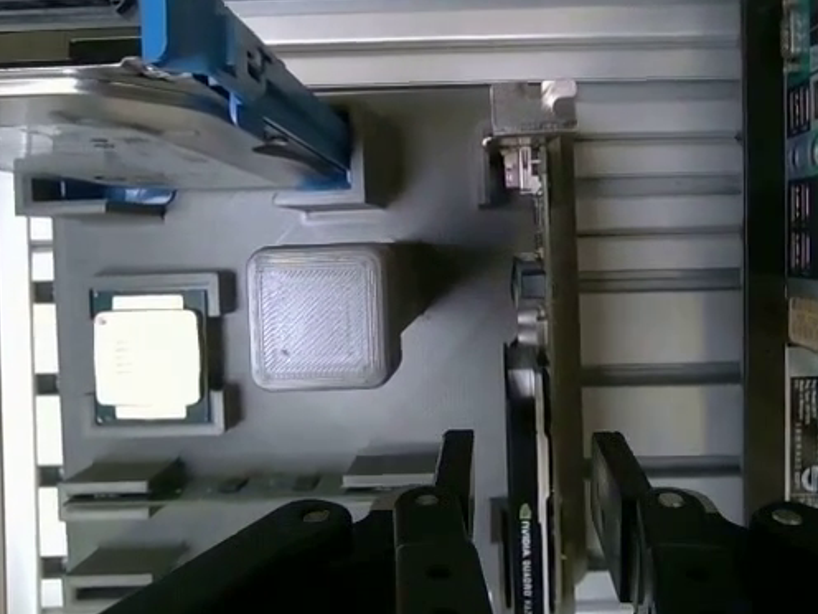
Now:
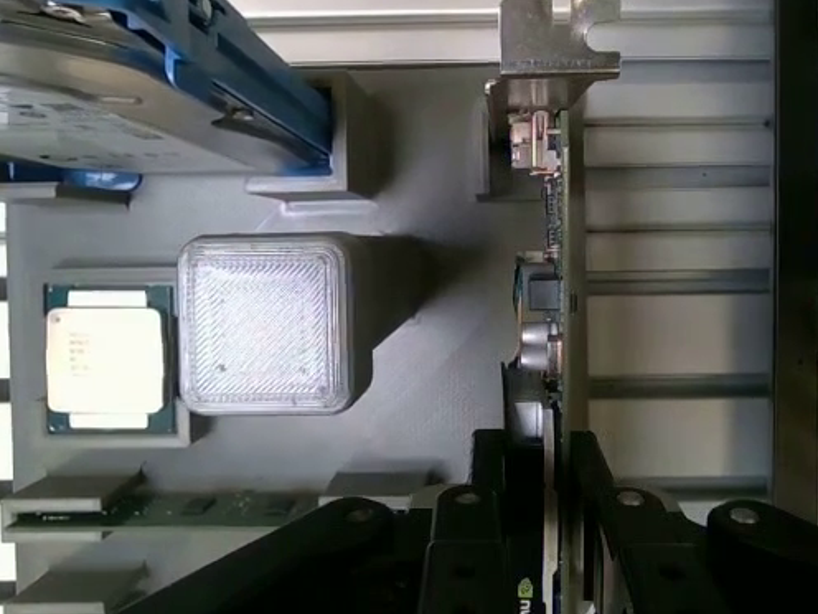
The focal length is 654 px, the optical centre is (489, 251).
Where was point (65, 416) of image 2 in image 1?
[111, 409]
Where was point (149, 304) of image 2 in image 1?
[185, 306]
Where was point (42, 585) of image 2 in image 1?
[94, 559]
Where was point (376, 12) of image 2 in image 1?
[385, 39]
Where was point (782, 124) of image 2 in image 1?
[750, 139]
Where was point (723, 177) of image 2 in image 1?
[699, 185]
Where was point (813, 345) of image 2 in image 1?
[779, 336]
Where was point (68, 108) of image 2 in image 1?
[137, 140]
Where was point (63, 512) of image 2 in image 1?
[113, 493]
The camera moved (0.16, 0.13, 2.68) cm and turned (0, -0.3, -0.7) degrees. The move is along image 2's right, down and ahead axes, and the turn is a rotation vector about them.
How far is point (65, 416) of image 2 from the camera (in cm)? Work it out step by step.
Same point in image 1: (111, 409)
Lens distortion: small
With the camera's turn undone = (111, 409) rotated by (0, 0.3, 0.7) degrees = (114, 404)
Parallax in x = 114 − 65 = 49 px
Pixels from centre = 114 − 489 = -375 px
Depth = (focal length × move right − pixels from centre × move ahead) ÷ parallax = (654 × 0.16 − (-375) × 2.68) ÷ 49 = (104.64 − (-1005)) ÷ 49 = 1109.64 ÷ 49 = 22.6 cm
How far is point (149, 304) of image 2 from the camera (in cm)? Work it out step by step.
Same point in image 1: (185, 306)
Lens distortion: small
With the camera's turn undone = (185, 306) rotated by (0, 0.3, 0.7) degrees = (189, 302)
Parallax in x = 189 − 149 = 40 px
Pixels from centre = 189 − 489 = -300 px
Depth = (focal length × move right − pixels from centre × move ahead) ÷ parallax = (654 × 0.16 − (-300) × 2.68) ÷ 40 = (104.64 − (-804)) ÷ 40 = 908.64 ÷ 40 = 22.7 cm
